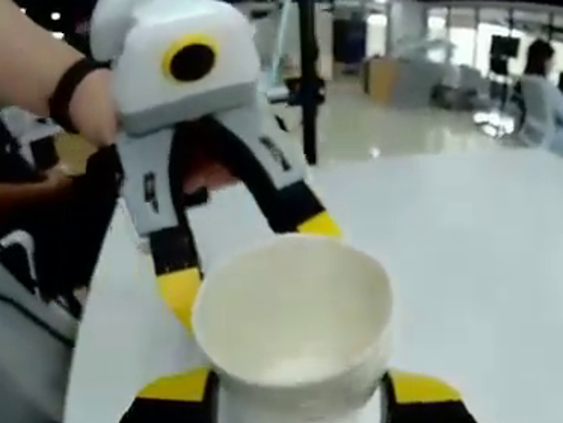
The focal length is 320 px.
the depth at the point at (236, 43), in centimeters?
Roughly 13.3 centimeters.
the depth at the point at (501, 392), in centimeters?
Roughly 18.7 centimeters.
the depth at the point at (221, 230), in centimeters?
Roughly 43.1 centimeters.
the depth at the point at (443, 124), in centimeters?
Roughly 379.1 centimeters.
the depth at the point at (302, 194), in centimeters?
Roughly 16.5 centimeters.
